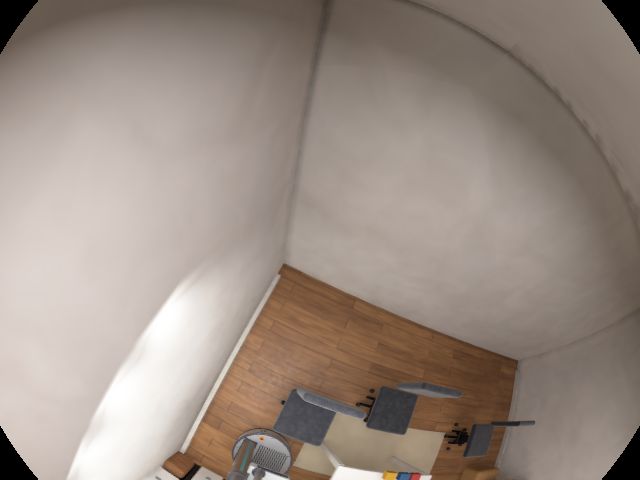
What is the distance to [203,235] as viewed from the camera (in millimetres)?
793

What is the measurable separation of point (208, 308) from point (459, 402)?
3.23 meters

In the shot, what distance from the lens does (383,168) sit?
124.9 cm

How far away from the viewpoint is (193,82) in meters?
0.39

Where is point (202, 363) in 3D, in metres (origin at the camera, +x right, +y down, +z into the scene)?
(-0.843, 0.886, 1.274)

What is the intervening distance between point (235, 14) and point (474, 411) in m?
4.18

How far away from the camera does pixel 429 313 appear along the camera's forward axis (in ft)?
7.54

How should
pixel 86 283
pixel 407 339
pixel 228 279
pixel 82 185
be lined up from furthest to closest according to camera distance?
pixel 407 339 → pixel 228 279 → pixel 86 283 → pixel 82 185

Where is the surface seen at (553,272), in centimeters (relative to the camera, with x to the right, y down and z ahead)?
(192.4, 26.8, 109.5)

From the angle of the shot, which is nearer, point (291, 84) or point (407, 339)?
point (291, 84)

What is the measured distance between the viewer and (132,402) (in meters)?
0.53

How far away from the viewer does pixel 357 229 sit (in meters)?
1.75

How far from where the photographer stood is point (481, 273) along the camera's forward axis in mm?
1504

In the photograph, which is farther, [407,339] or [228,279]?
[407,339]

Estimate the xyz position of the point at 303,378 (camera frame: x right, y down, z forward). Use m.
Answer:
(-0.174, 1.457, 2.031)

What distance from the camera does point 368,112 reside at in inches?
40.19

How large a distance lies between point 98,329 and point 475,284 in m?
2.37

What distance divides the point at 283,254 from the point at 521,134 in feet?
7.83

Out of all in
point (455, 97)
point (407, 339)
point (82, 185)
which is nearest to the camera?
point (82, 185)

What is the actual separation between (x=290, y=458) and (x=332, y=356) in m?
1.22

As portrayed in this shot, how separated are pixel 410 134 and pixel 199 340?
65.74 inches

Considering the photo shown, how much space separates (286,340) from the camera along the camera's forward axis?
222.9 centimetres

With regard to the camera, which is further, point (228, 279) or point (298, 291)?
point (298, 291)
